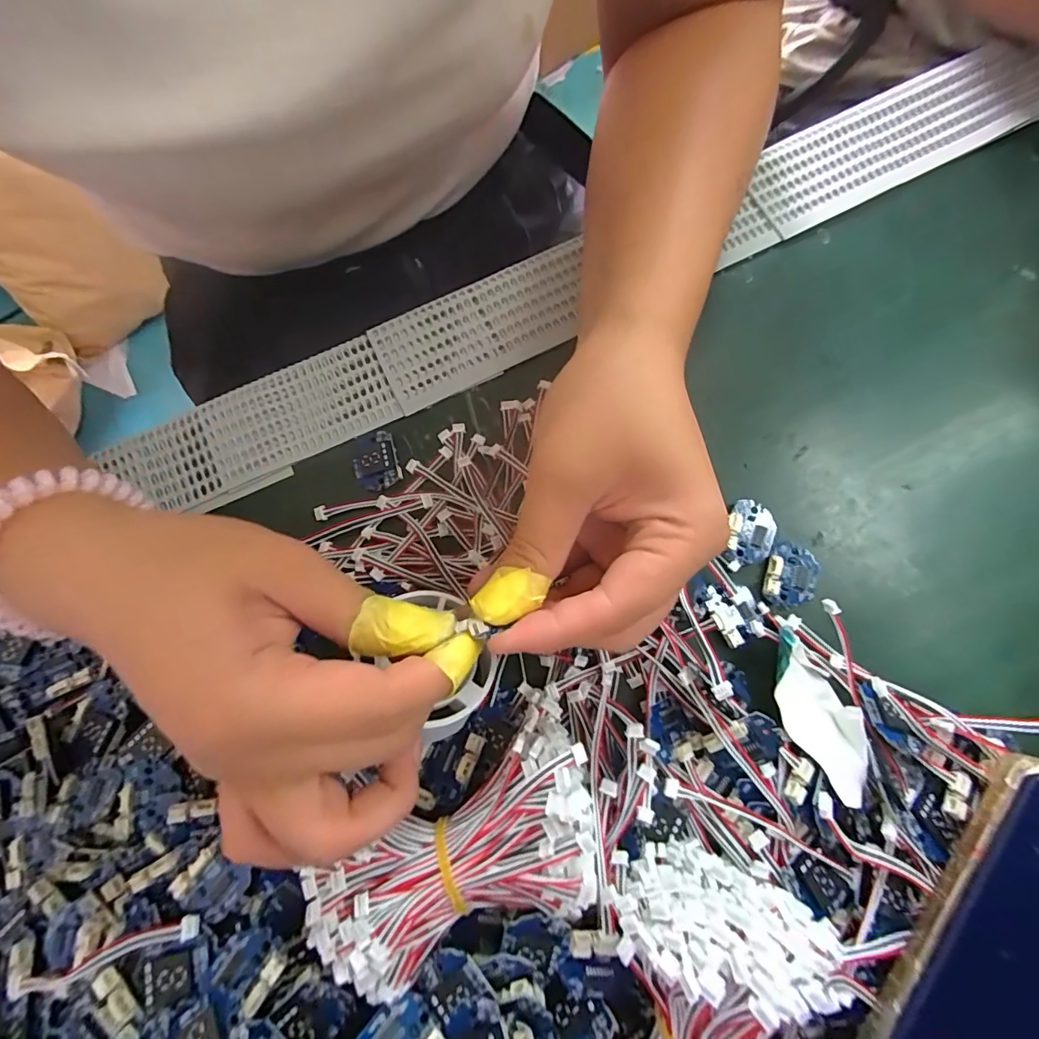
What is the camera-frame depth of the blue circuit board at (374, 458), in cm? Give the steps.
Edge pixels: (367, 434), (383, 491)
True span across the line of sight ≈ 2.9 cm
Apparent span = sqrt((383 - 367)^2 + (491 - 434)^2) = 59 px
Focal length ≈ 490 px
Depth = focal length * true span / apparent span = 490 * 2.9 / 59 = 24.1 cm
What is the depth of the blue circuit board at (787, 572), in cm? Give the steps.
Edge pixels: (797, 545), (781, 609)
True span across the line of sight ≈ 2.9 cm
Apparent span = sqrt((797 - 781)^2 + (609 - 545)^2) = 66 px
Depth = focal length * true span / apparent span = 490 * 2.9 / 66 = 21.5 cm
